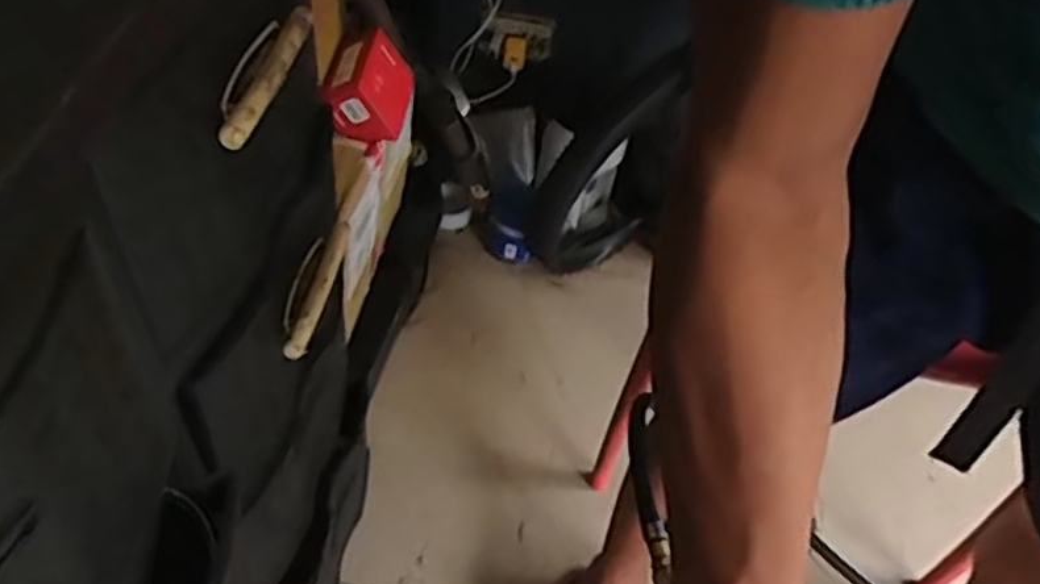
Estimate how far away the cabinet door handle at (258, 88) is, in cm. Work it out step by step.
Edge pixels: (308, 6), (221, 146)
Real size ~ 10.5 cm
Size in pixels = sqrt((308 - 221)**2 + (146 - 6)**2) = 165 px
Focal length ~ 840 px
Distance from the camera = focal length * real size / size in pixels = 840 * 10.5 / 165 = 53.5 cm
